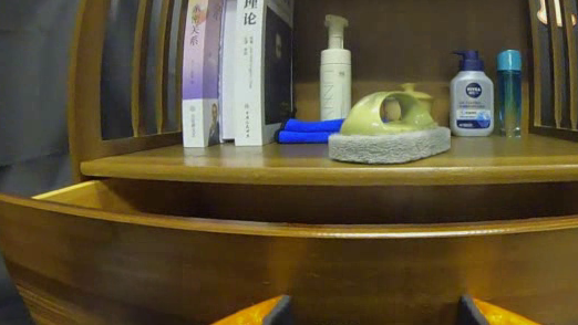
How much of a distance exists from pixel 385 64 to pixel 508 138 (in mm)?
250

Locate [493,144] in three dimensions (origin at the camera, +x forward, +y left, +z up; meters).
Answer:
(0.367, -0.231, 0.024)

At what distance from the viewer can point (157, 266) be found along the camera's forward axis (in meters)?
0.169

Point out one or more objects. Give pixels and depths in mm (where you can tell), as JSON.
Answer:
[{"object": "brown wooden drawer", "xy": [378, 268], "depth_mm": 140}, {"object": "blue cloth", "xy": [308, 127], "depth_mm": 452}, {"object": "white bottle", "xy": [336, 74], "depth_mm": 492}, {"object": "green teapot", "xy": [389, 112]}, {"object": "brown countertop", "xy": [378, 165], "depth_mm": 264}]

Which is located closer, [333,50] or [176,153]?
[176,153]

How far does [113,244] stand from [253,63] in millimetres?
316

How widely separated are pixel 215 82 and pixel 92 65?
18.1 cm

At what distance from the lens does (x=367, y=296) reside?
0.144 meters

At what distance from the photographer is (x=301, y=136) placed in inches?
17.51

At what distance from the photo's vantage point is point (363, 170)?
25.7 cm

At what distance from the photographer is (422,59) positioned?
553mm

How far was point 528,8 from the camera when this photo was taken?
465 millimetres

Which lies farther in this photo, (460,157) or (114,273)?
(460,157)

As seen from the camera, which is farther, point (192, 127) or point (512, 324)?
point (192, 127)

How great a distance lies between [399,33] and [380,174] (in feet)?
1.364

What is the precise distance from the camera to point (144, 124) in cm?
44.1

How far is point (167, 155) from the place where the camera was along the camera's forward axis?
1.240ft

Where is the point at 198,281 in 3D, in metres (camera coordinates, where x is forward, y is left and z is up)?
(0.164, 0.047, -0.064)
